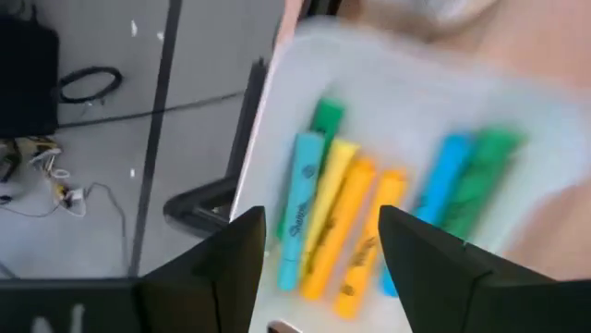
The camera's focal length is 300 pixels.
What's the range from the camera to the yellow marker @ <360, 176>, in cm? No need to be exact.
Approximately 20 centimeters.
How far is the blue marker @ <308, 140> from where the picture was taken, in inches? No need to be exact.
Maybe 7 inches.
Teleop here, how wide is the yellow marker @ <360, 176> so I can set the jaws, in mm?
Looks like 17 millimeters.
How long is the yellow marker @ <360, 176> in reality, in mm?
I'd say 114 millimeters.
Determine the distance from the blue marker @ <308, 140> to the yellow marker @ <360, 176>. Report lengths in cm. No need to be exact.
About 4 centimeters.
